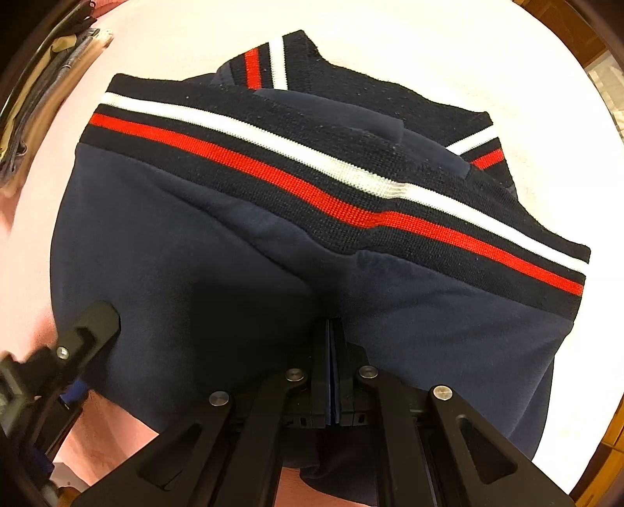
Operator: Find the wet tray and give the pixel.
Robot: I can't see the wet tray here.
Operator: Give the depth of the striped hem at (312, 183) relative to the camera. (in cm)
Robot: Roughly 9.9 centimetres from the viewpoint.
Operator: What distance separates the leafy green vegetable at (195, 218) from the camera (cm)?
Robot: I don't see the leafy green vegetable anywhere in the frame.
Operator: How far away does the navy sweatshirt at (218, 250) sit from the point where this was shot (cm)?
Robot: It's about 10.4 centimetres away.
